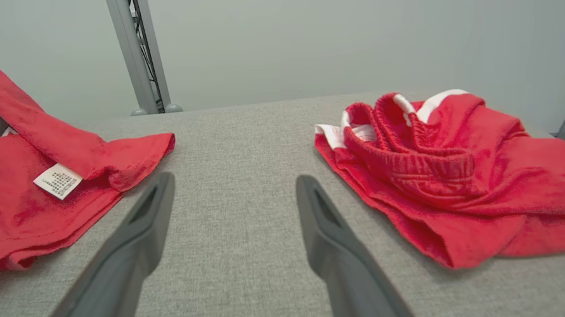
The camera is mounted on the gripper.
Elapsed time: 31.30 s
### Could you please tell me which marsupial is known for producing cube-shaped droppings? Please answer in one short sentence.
The wombat is known for producing cube-shaped droppings.

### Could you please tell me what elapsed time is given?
The elapsed time given is 31.30 s.

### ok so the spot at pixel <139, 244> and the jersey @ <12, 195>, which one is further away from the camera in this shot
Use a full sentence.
Of the spot at pixel <139, 244> and the jersey @ <12, 195>, the camera is farther from the jersey @ <12, 195>.

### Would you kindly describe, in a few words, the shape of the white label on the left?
Roughly rectangular

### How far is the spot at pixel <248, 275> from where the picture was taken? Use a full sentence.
The camera sees the spot at pixel <248, 275> at a depth of 172 mm.

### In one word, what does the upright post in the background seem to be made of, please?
Metal

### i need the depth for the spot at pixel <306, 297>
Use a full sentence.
In camera coordinates, the spot at pixel <306, 297> has a depth of 162 mm.

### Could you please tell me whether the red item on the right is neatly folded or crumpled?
The red item on the right is crumpled.

